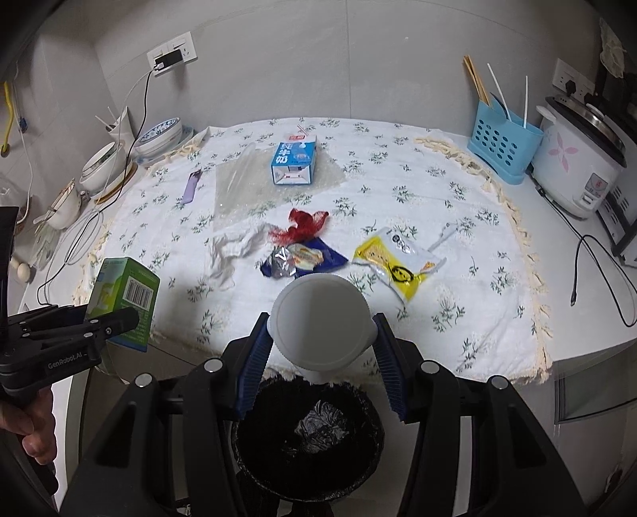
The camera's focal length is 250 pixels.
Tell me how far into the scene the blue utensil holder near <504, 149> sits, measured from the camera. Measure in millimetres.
366
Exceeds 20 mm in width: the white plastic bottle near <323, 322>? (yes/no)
Yes
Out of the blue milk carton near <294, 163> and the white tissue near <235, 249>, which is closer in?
white tissue
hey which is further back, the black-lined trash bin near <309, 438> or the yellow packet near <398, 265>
black-lined trash bin
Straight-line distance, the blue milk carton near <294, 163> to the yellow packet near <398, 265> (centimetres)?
21.9
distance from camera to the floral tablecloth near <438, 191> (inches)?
14.7
